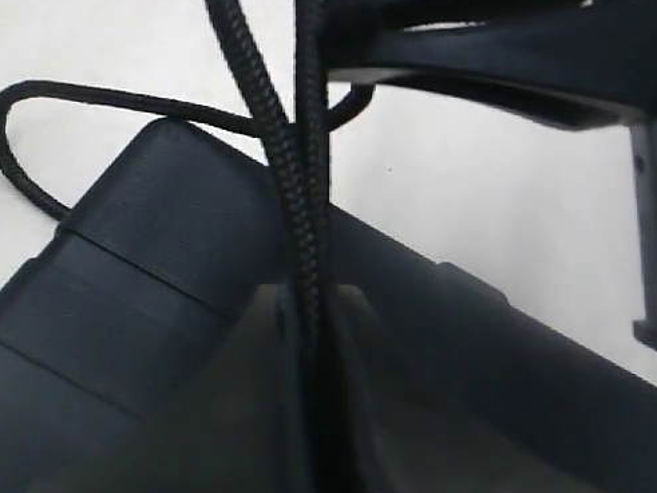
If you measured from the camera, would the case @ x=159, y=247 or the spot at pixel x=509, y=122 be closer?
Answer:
case @ x=159, y=247
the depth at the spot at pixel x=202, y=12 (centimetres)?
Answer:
34.5
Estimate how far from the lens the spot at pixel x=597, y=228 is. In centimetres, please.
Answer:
35.0
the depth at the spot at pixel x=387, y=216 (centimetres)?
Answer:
31.6
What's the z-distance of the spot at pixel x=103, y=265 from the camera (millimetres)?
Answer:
197
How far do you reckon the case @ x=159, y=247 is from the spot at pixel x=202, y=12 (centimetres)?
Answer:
18.9
